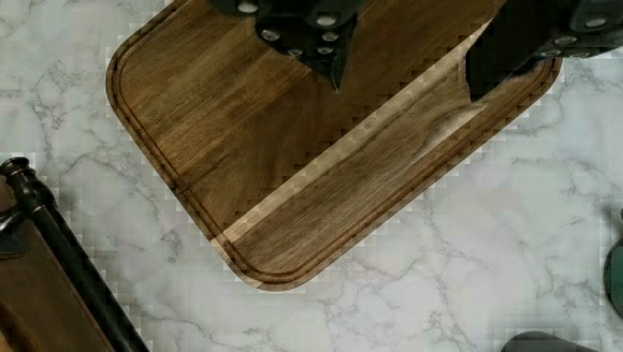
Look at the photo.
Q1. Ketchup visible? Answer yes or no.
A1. No

